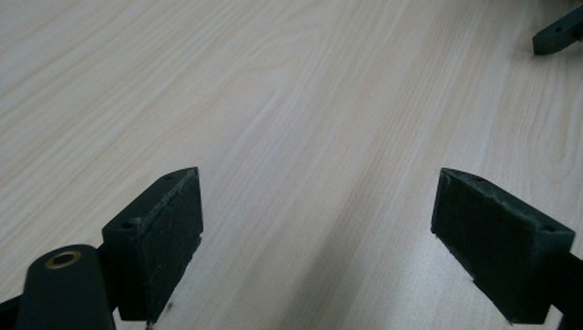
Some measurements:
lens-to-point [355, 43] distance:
20.5 centimetres
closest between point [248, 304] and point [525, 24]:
Point [248, 304]
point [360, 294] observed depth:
13.2 centimetres
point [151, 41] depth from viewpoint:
20.3 centimetres
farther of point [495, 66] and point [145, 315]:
Point [495, 66]
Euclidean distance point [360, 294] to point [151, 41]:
20.3 centimetres
